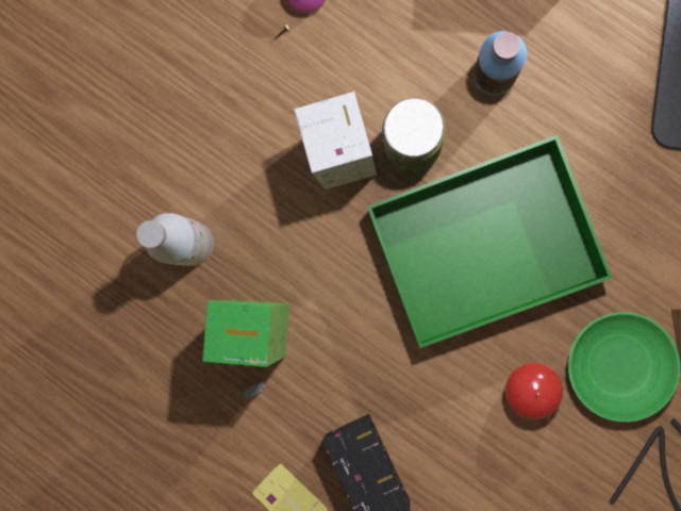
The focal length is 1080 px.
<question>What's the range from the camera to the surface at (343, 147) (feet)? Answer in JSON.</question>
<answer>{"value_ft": 4.0}</answer>
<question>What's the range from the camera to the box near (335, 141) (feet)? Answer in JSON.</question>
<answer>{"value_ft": 4.0}</answer>
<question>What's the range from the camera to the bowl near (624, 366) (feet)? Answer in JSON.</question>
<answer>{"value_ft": 4.5}</answer>
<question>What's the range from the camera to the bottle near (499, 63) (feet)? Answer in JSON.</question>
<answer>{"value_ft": 4.1}</answer>
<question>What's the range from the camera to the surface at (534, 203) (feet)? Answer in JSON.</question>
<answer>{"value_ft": 4.6}</answer>
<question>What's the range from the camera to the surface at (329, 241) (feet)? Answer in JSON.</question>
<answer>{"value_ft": 4.6}</answer>
